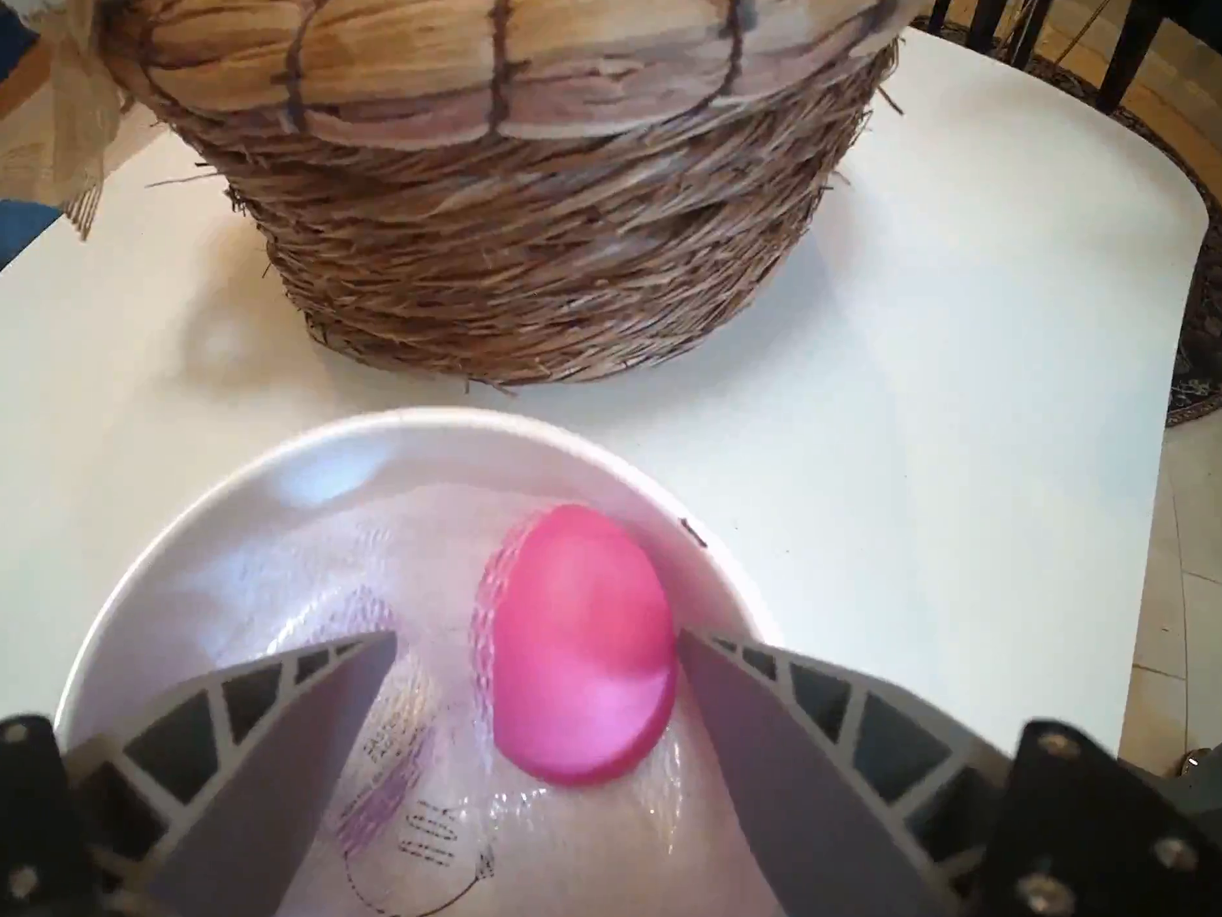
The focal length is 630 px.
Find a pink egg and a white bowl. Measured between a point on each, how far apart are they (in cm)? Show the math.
Pink egg: pixel (578, 624), depth ≈ 11.1 cm
White bowl: pixel (160, 629), depth ≈ 12.6 cm
Difference in the image plane ≈ 8.7 cm
Depth difference = 12.6 − 11.1 = 1.5 cm
Total distance = √(difference in the image plane² + depth difference²) = √(8.7² + 1.5²) = 8.8 cm
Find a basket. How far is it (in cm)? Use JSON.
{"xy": [509, 174], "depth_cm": 12.1}
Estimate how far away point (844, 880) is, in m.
0.066
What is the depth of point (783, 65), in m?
0.108
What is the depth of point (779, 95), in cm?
11.7
